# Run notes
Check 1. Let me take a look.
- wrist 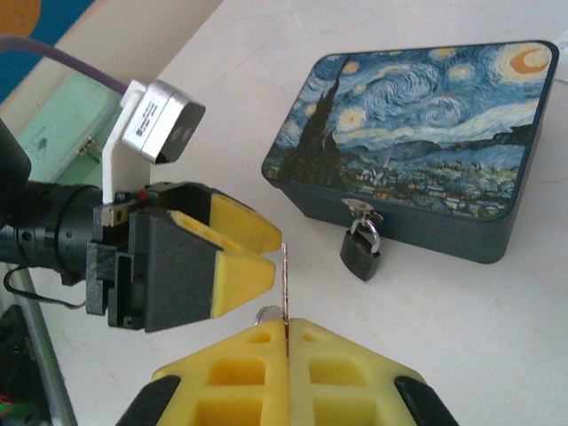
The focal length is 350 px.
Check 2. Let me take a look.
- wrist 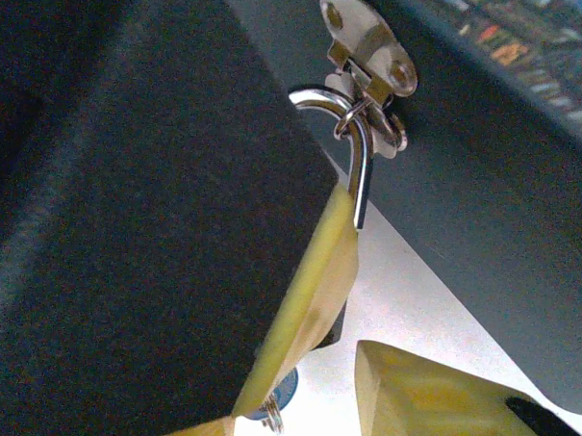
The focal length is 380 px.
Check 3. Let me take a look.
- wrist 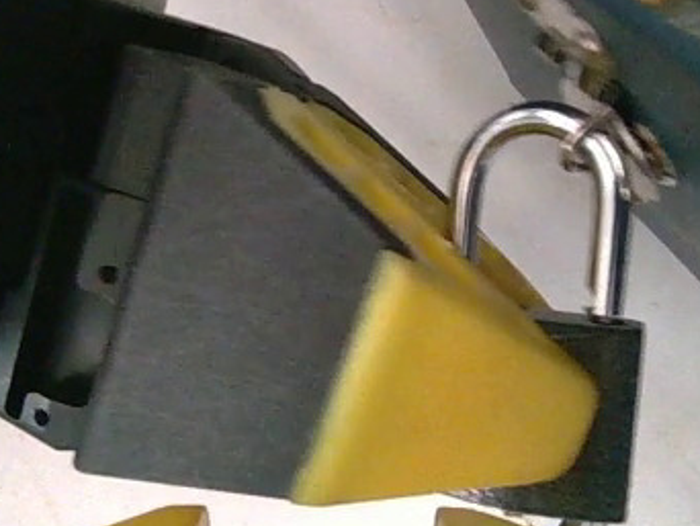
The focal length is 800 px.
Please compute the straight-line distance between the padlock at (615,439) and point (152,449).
It's about 6.4cm.
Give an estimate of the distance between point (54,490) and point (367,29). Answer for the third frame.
Around 23.2cm.
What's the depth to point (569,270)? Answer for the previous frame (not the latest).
Roughly 7.8cm from the viewpoint.
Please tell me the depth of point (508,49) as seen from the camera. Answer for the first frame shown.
Looks like 21.7cm.
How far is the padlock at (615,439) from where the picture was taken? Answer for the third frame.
About 11.4cm.
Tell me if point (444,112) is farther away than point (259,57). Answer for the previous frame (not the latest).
yes
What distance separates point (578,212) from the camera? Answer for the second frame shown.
It's roughly 6.6cm from the lens.
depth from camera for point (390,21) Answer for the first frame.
Close to 39.6cm.
